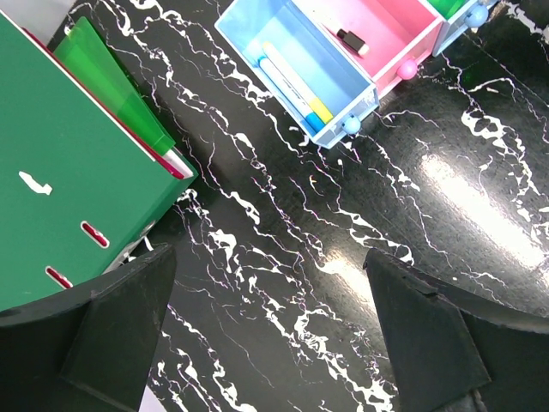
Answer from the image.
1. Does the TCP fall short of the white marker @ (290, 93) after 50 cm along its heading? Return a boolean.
false
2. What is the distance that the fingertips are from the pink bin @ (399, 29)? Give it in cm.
32.6
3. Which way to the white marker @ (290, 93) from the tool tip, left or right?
right
